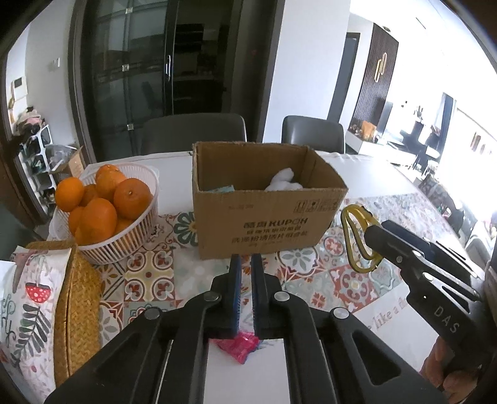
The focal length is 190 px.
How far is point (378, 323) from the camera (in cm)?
24.7
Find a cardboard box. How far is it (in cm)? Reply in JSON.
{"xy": [251, 219], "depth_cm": 26.5}
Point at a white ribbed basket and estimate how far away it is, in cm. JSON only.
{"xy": [109, 251], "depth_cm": 25.5}
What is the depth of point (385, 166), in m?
0.781
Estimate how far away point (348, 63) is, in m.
2.008
